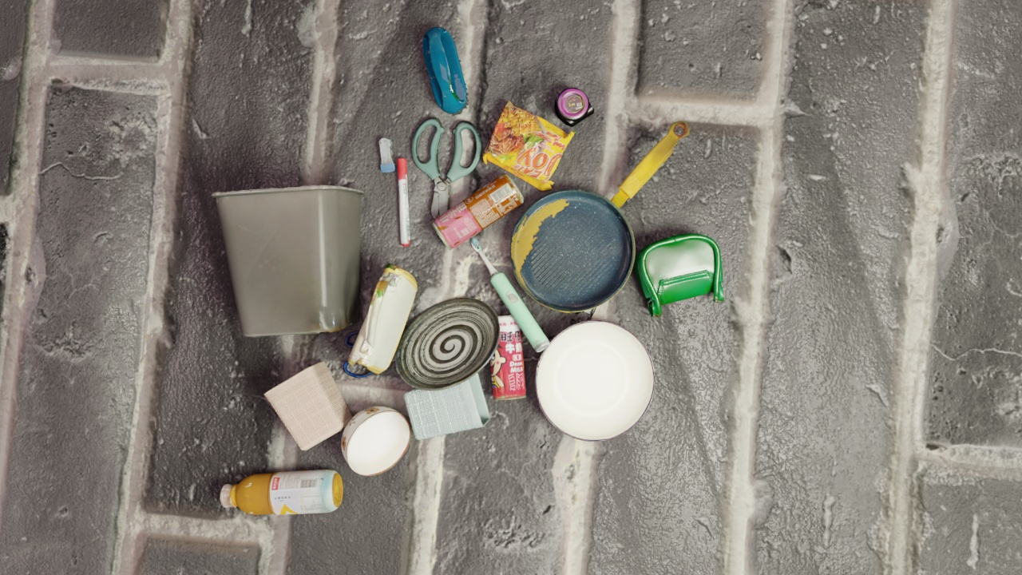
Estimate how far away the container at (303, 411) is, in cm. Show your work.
Edges: (292, 376), (329, 437)
Real span parallel to the image plane ≈ 11.5 cm
Span in the image = √((329 - 292)² + (437 - 376)²) = 71 px
Focal length ≈ 730 px
Distance = focal length × real span / span in the image = 730 × 11.5 / 71 = 118.2 cm
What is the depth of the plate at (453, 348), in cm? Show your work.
Edges: (399, 343), (497, 343)
Real span parallel to the image plane ≈ 15.3 cm
Span in the image = 497 - 399 = 98 px
Distance = focal length × real span / span in the image = 730 × 15.3 / 98 = 114.0 cm
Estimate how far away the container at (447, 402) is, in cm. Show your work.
Edges: (409, 418), (485, 398)
Real span parallel to the image plane ≈ 12.6 cm
Span in the image = √((485 - 409)² + (418 - 398)²) = 79 px
Distance = focal length × real span / span in the image = 730 × 12.6 / 79 = 116.4 cm
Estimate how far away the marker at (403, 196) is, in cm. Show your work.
Edges: (401, 157), (405, 246)
Real span parallel to the image plane ≈ 14.8 cm
Span in the image = √((405 - 401)² + (246 - 157)²) = 89 px
Distance = focal length × real span / span in the image = 730 × 14.8 / 89 = 121.4 cm
